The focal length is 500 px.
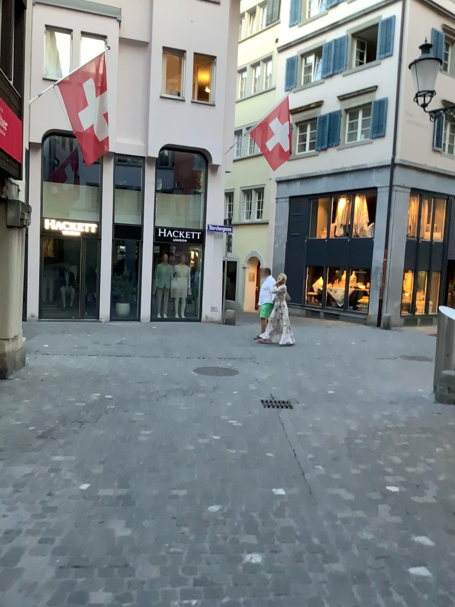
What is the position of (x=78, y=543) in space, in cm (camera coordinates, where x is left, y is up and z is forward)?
(77, -128, 261)

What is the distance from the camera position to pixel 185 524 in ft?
9.48

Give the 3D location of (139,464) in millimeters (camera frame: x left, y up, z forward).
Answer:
(658, -1273, 3816)

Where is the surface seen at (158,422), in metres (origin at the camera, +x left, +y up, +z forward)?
(0.67, -1.24, 4.97)

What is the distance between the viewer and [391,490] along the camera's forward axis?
3.59 metres

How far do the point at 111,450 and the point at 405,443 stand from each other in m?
2.68

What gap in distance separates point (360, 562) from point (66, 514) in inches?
65.2

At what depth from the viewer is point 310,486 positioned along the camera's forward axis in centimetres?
361

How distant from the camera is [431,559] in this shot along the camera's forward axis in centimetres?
266

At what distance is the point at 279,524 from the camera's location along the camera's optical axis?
9.77ft

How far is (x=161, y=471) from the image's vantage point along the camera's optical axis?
12.1ft

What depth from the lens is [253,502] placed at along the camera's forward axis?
3256 millimetres

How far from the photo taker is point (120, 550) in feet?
8.43

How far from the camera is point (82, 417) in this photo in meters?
4.99
